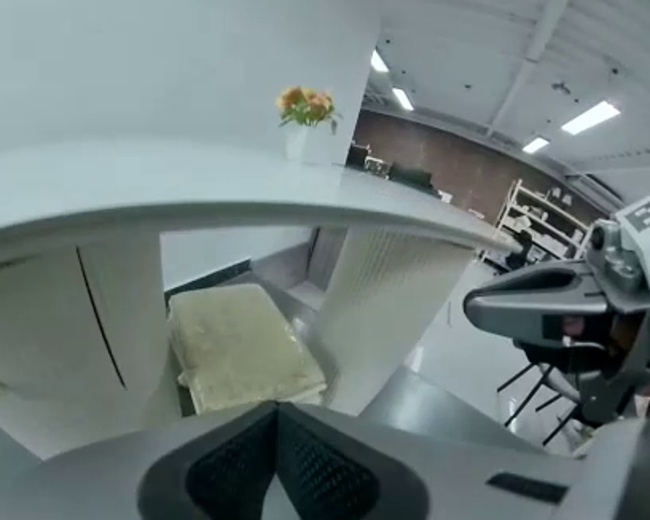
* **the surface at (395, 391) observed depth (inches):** 38.3
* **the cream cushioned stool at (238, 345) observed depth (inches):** 18.0
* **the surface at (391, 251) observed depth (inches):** 18.1
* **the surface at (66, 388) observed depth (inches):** 6.0
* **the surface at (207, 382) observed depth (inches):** 14.7
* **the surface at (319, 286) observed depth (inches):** 84.1
